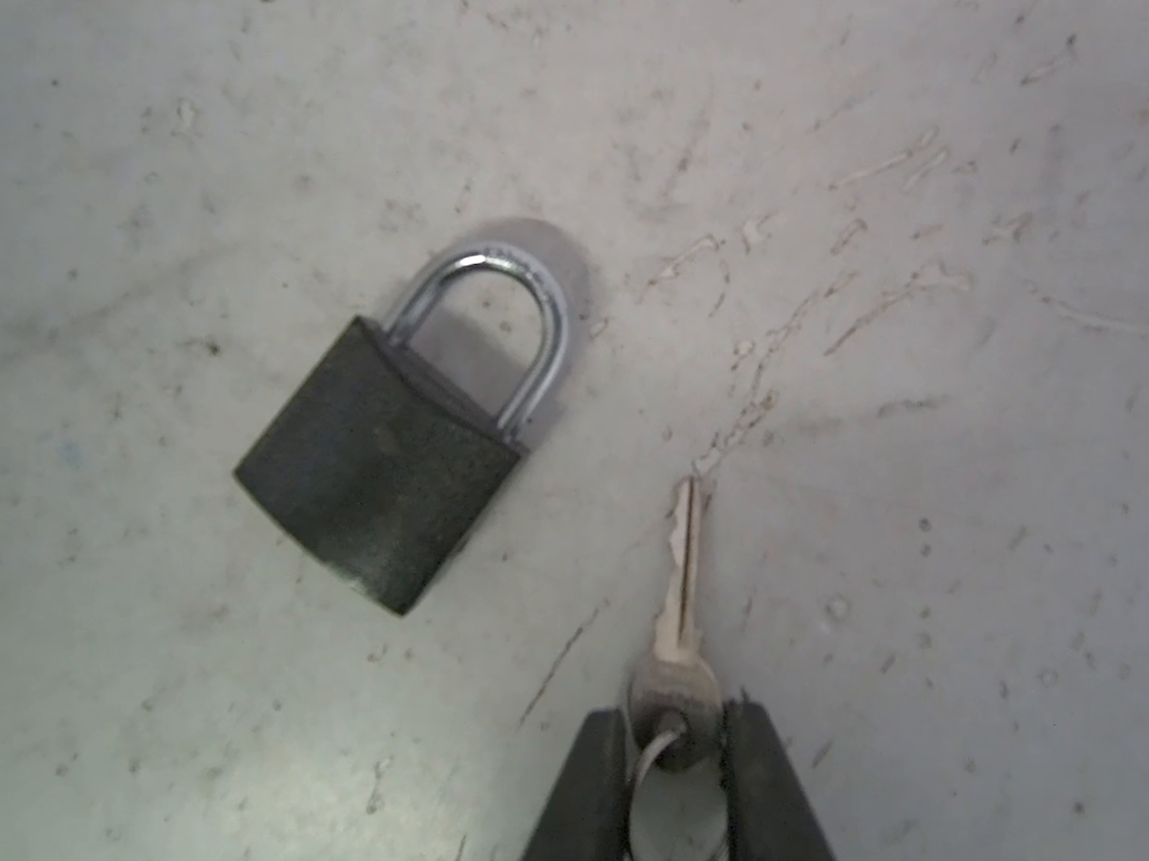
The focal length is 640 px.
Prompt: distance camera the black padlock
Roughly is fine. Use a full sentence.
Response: From where the picture was taken, the black padlock is about 91 millimetres away.

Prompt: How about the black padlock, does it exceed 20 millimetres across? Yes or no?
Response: Yes.

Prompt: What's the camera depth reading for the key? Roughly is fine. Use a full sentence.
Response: The camera is separated from the key by 97 millimetres.

